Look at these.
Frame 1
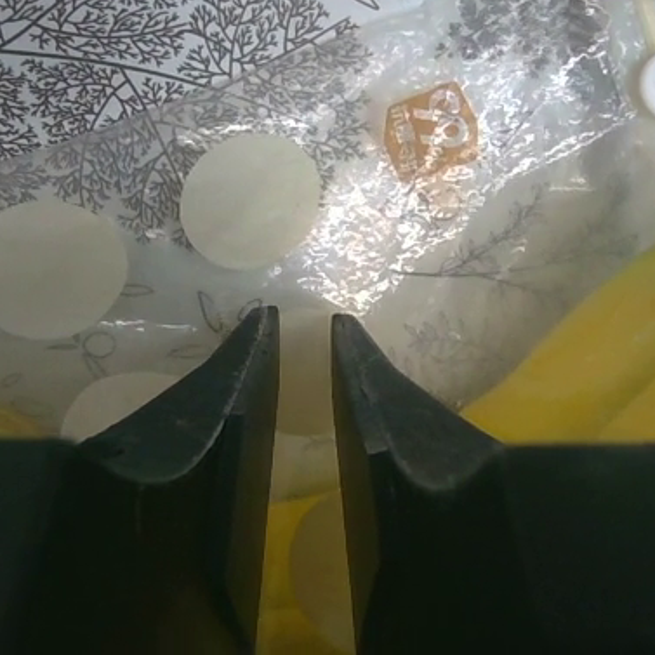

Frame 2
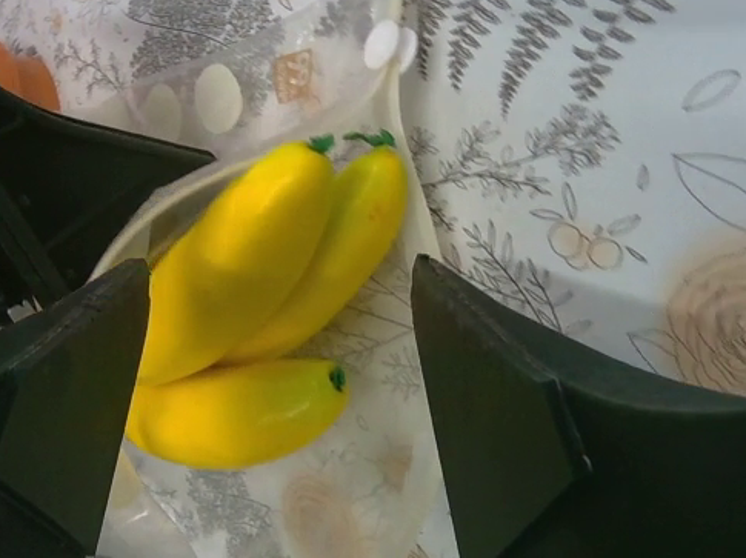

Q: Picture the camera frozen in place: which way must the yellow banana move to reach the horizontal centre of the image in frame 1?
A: left
